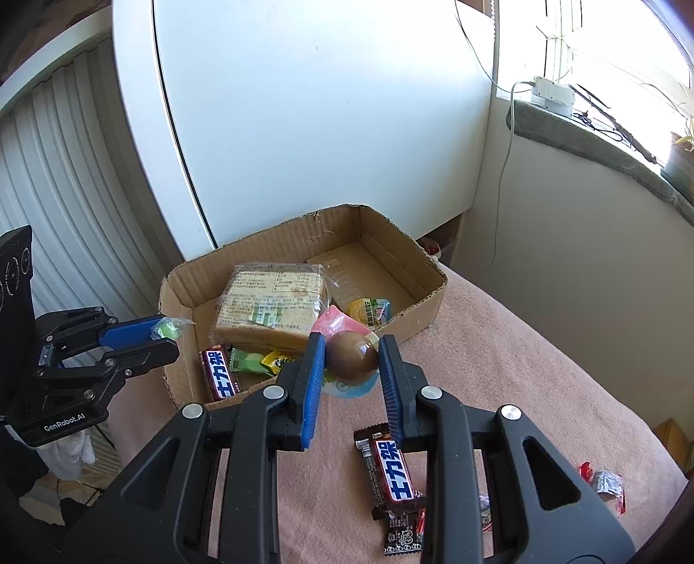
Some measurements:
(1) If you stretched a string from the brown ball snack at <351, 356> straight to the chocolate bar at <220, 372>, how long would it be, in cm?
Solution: Around 15 centimetres.
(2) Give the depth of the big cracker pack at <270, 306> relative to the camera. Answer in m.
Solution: The big cracker pack at <270, 306> sits about 0.24 metres away.
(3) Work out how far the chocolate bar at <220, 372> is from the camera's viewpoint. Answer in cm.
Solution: Close to 21 centimetres.
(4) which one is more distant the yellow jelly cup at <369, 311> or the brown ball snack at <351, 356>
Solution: That's the yellow jelly cup.
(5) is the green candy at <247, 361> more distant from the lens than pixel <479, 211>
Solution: No
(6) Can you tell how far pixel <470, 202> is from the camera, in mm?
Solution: It's about 646 millimetres away.
